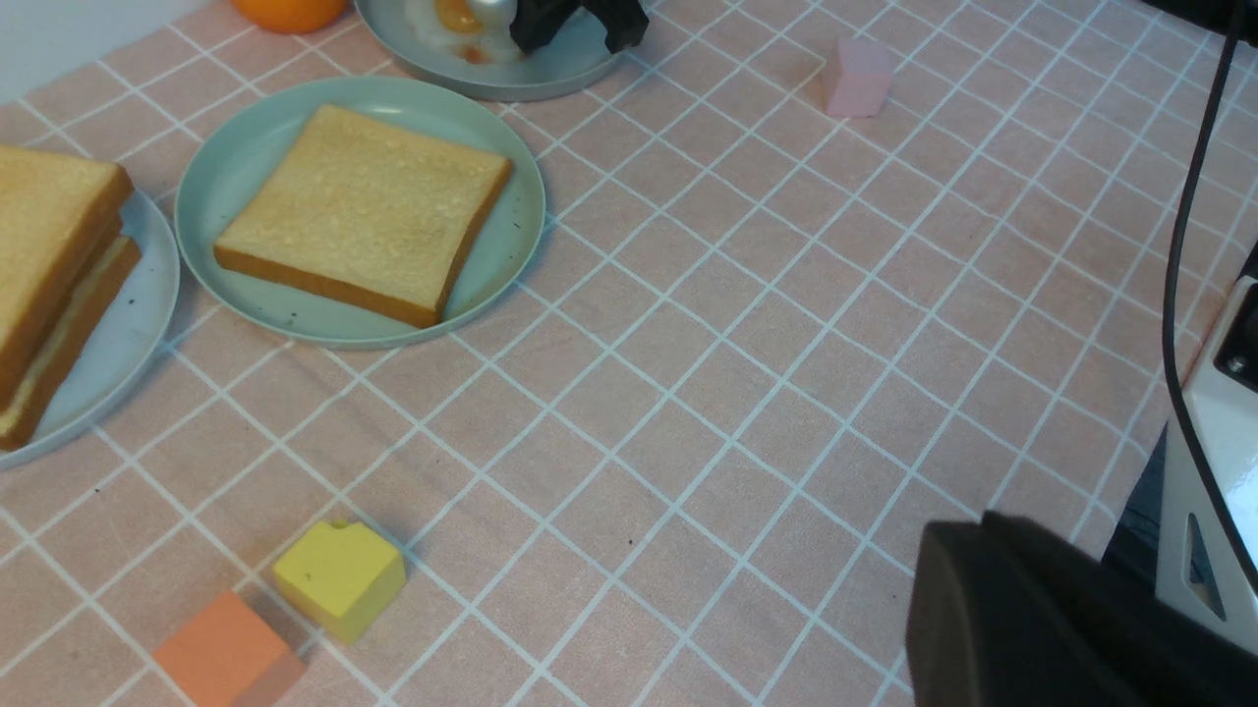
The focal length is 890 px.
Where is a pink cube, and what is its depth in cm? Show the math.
Position in the image: (858, 65)
Edges: (856, 39), (856, 116)
Apparent span = 116 - 39 = 77 px
Actual span: about 4.7 cm
Depth = focal length * actual span / apparent span = 890 * 4.7 / 77 = 54.3 cm
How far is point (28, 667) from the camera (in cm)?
35.1
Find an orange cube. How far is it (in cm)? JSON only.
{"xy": [233, 666], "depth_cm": 32.8}
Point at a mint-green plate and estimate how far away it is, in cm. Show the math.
Position in the image: (238, 158)
Edges: (175, 212), (543, 212)
Apparent span = 543 - 175 = 368 px
Actual span: about 18.9 cm
Depth = focal length * actual span / apparent span = 890 * 18.9 / 368 = 45.7 cm
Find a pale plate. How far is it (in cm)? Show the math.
Position in the image: (124, 342)
Edges: (57, 446), (167, 222)
Apparent span = sqrt((167 - 57)^2 + (446 - 222)^2) = 250 px
Actual span: about 12.5 cm
Depth = focal length * actual span / apparent span = 890 * 12.5 / 250 = 44.5 cm
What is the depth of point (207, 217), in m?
0.47
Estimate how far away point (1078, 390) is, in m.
0.49
